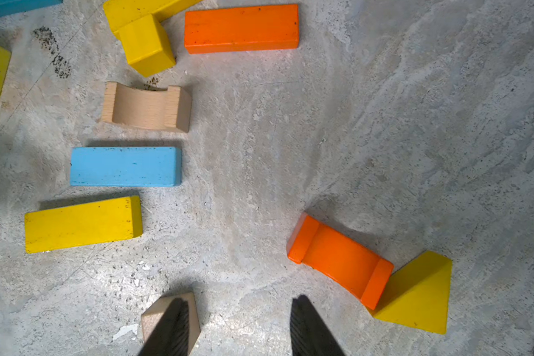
[request] A guess about which side of the orange arch block at column 320, row 248 the blue block at column 133, row 166 is on turned out correct. Which side was guessed, left or right?
[reply] left
[request] In 'from the camera, the blue block at column 133, row 166 is on the ___ of the orange arch block at column 320, row 248', which option is incorrect, right or left?
[reply] right
